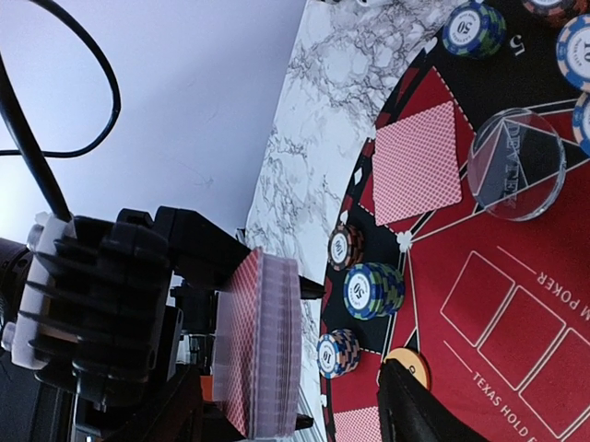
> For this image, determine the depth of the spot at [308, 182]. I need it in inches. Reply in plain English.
Somewhere near 15.4 inches.
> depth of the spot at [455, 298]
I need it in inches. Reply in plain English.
That's 6.7 inches.
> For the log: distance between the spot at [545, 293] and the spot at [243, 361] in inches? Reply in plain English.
5.6 inches
